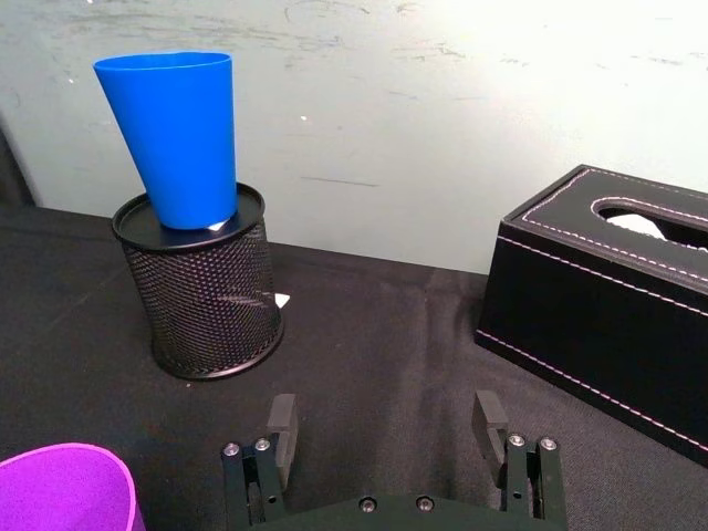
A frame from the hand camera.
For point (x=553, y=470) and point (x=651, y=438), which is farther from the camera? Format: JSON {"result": "point (x=651, y=438)"}
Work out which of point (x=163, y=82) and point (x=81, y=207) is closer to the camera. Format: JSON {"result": "point (x=163, y=82)"}
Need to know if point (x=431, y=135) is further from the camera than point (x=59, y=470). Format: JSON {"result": true}
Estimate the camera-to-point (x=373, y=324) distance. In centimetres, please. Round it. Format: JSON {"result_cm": 31}
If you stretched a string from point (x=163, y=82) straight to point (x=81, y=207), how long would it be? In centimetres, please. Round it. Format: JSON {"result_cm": 82}
